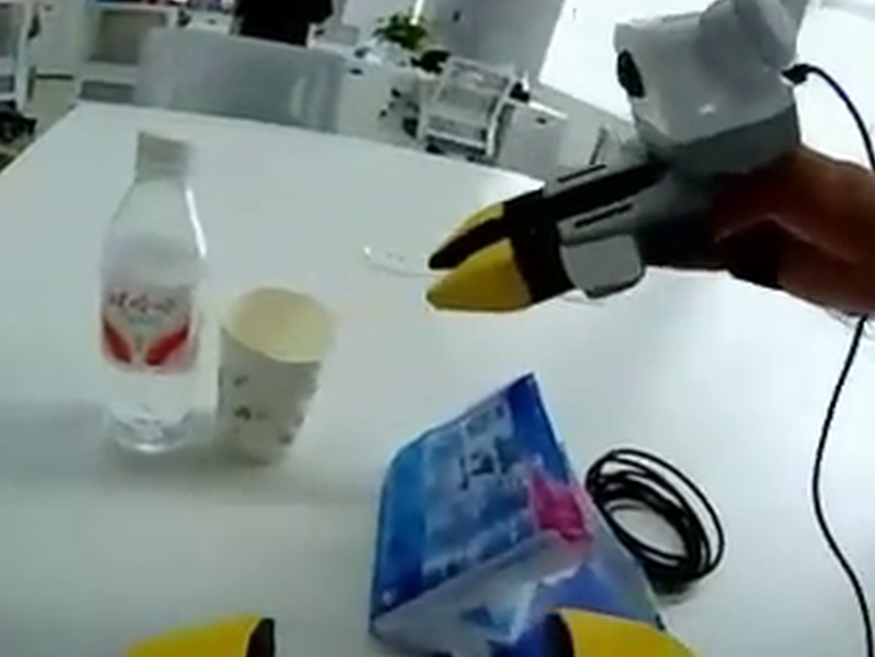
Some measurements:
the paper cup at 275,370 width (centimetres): 5.3
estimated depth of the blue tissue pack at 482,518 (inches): 10.0
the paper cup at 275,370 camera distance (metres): 0.284
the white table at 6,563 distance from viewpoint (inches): 8.4
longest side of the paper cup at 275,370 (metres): 0.096
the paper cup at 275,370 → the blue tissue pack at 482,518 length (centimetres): 12.1
